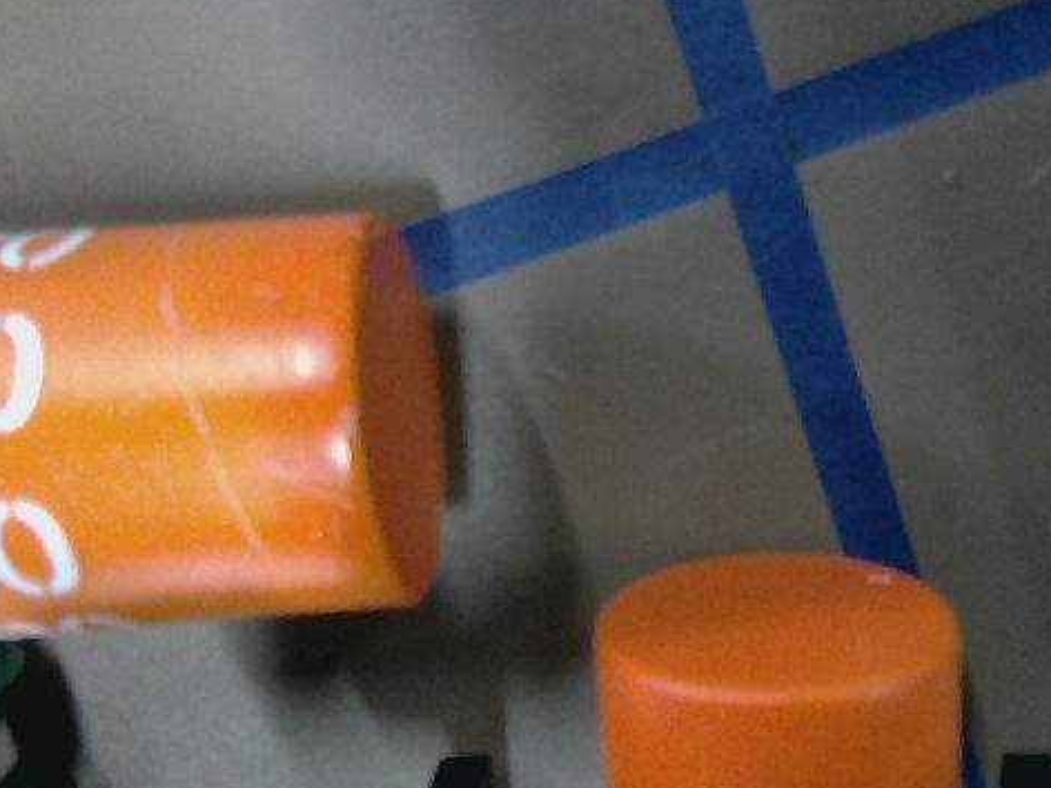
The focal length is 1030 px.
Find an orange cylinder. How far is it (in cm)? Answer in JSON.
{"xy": [201, 401], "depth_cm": 9.9}
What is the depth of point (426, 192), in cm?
13.9
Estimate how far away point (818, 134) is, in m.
0.14
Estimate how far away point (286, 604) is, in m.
0.11
